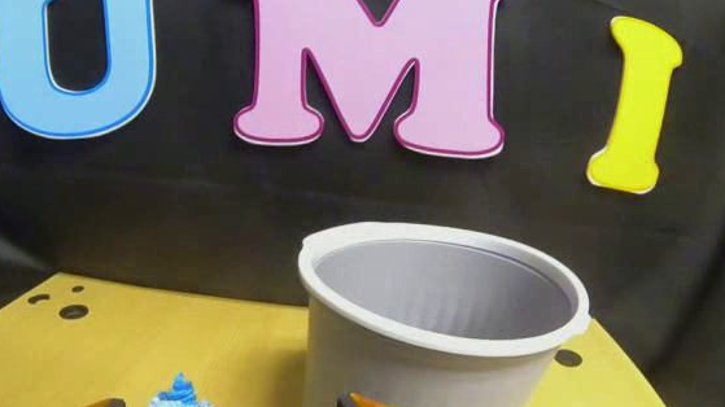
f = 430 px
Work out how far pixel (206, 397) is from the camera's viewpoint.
Close to 407 mm.

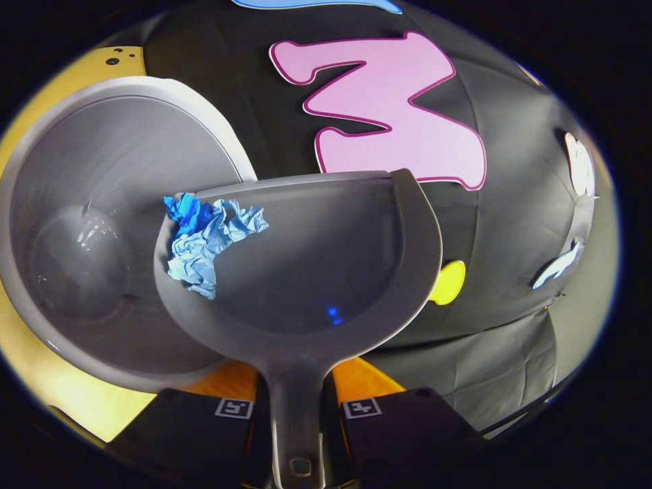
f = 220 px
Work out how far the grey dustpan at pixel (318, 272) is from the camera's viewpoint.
Close to 146 mm.

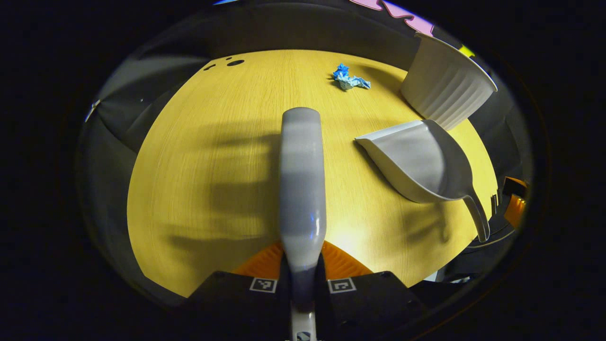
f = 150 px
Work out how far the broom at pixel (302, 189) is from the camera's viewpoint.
Close to 105 mm.

